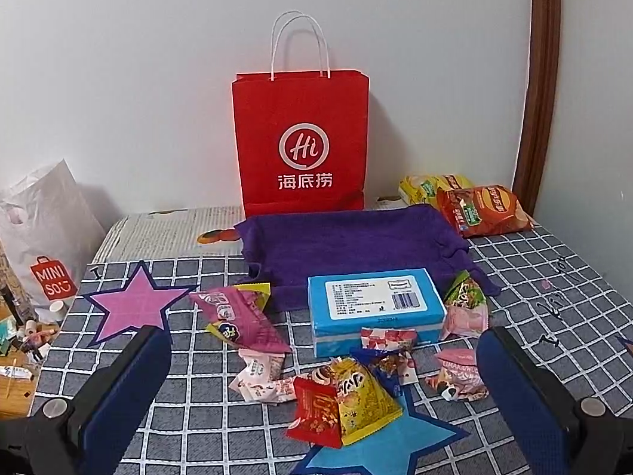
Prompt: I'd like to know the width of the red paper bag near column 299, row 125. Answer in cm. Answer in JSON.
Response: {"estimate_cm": 22}

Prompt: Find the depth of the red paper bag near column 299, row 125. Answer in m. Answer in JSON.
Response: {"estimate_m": 0.59}

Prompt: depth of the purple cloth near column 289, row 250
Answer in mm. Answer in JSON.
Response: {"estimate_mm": 605}

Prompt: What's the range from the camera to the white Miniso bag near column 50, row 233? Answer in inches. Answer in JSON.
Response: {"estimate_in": 21}

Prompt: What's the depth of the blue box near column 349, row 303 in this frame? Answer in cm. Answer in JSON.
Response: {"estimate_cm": 42}

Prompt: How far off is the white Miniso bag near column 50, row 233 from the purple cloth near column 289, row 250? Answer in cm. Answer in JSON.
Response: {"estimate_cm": 46}

